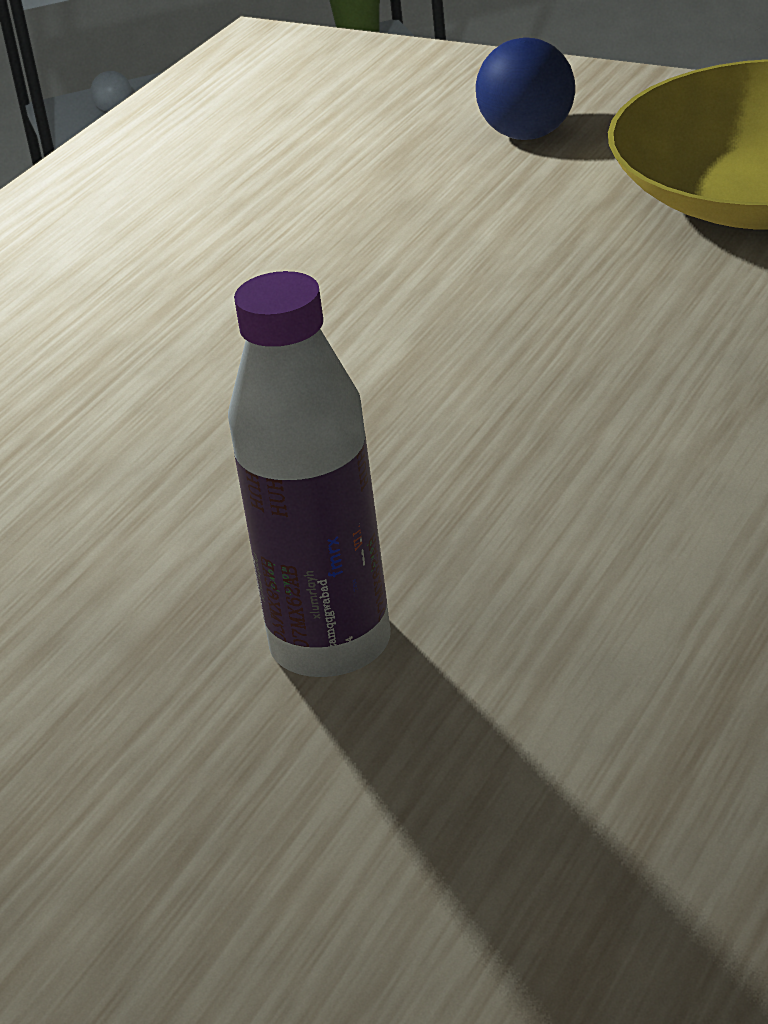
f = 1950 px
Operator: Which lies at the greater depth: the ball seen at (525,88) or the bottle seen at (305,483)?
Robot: ball
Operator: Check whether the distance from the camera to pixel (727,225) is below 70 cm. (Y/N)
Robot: N
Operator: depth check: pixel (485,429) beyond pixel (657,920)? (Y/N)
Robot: Y
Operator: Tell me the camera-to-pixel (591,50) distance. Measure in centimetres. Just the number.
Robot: 325.7
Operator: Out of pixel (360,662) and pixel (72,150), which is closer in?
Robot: pixel (360,662)
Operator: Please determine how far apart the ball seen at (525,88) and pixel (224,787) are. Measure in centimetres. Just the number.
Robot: 51.6
